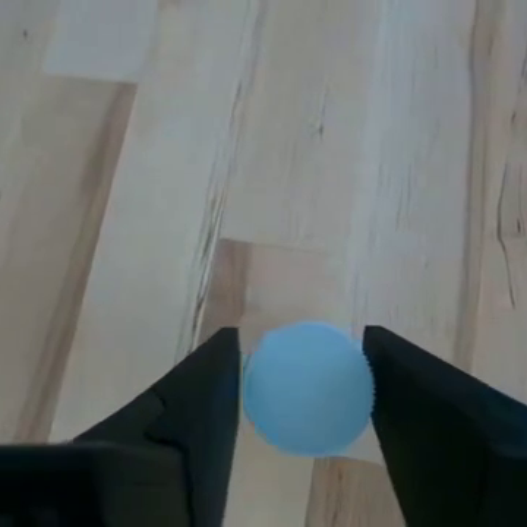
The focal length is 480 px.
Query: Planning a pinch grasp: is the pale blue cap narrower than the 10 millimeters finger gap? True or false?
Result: False
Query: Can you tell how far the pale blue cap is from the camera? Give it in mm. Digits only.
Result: 92
